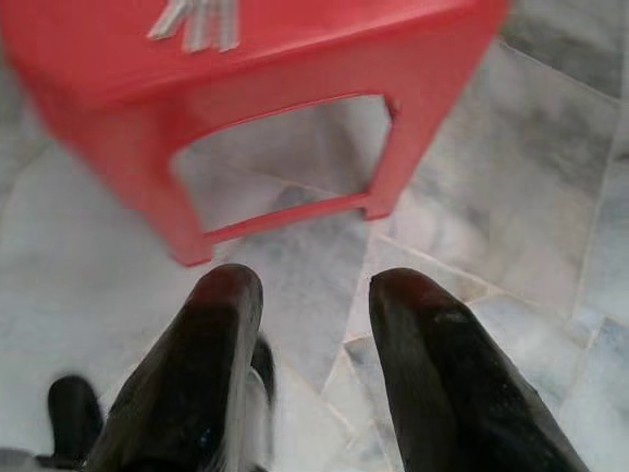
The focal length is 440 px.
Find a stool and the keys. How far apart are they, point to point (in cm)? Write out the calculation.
Stool: at (127, 67), depth ≈ 20.6 cm
Keys: at (194, 16), depth ≈ 20.6 cm
Gap across the image ≈ 3.9 cm
Depth gap = 20.6 - 20.6 = 0.0 cm
Straight-line distance = √(gap across the image² + depth gap²) = √(3.9² + 0.0²) = 3.9 cm
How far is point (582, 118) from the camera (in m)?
0.660
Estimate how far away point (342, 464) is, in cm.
60.6
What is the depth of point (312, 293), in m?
0.630
